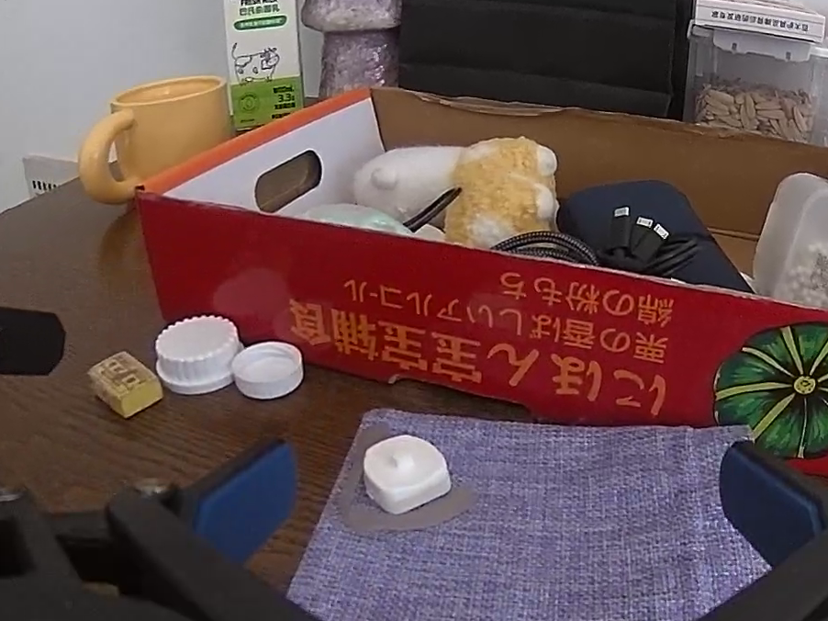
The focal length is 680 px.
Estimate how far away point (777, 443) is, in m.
0.230
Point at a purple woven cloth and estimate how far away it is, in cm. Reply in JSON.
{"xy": [588, 528], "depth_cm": 20.6}
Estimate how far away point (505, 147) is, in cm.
38.1
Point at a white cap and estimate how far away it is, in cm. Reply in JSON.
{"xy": [195, 350], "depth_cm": 26.6}
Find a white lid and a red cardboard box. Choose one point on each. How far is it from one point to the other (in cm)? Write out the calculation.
White lid: pixel (405, 470), depth ≈ 21.7 cm
Red cardboard box: pixel (567, 342), depth ≈ 23.7 cm
Offset across the image ≈ 6.8 cm
Depth offset = 23.7 - 21.7 = 2.0 cm
Straight-line distance = √(offset across the image² + depth offset²) = √(6.8² + 2.0²) = 7.1 cm
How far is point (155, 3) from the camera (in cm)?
83.7
